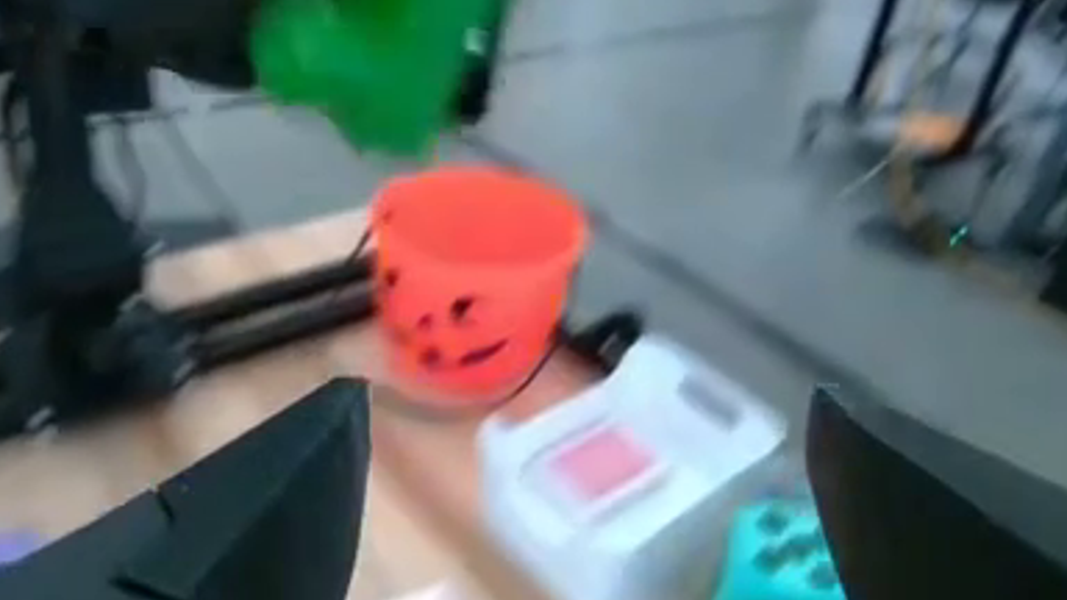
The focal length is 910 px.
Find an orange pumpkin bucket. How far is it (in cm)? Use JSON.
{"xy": [470, 284], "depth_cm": 69.0}
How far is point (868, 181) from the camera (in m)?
3.321
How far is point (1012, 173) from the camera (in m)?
3.355
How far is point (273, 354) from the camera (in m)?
0.778
